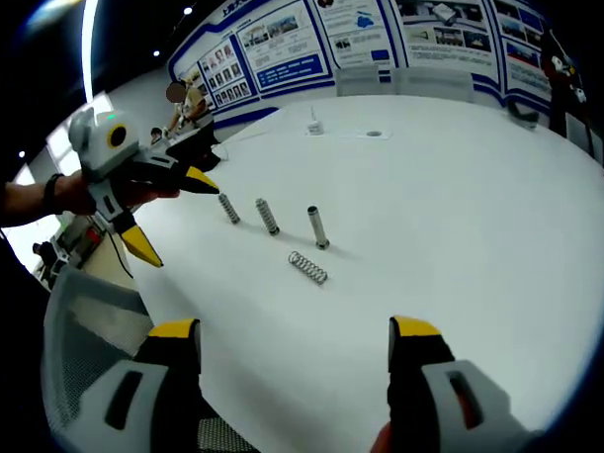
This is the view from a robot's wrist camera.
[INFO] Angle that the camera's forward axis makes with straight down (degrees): 49
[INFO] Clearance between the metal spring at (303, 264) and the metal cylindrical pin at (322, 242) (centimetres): 2.3
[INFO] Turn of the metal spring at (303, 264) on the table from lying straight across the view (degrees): 48
